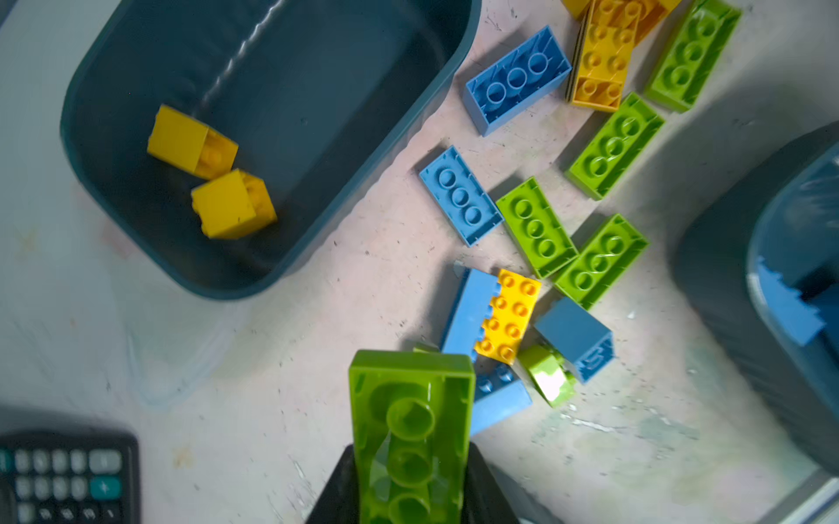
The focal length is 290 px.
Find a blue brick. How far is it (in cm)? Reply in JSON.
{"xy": [540, 53], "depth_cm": 19.6}
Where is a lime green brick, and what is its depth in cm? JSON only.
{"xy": [630, 128], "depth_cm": 21.0}
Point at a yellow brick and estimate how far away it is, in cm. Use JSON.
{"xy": [185, 143], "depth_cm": 20.2}
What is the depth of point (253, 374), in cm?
24.9
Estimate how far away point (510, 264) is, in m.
0.230
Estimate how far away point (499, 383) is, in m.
0.212
